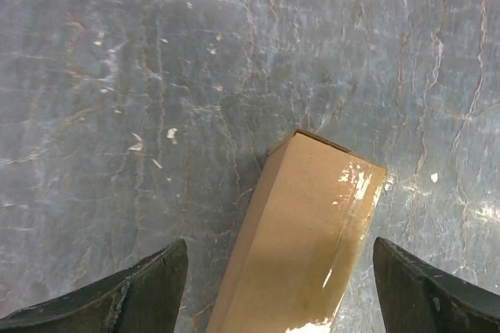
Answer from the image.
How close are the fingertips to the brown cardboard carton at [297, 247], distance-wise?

From the fingertips, the distance to the brown cardboard carton at [297, 247] comes to 1.3 centimeters.

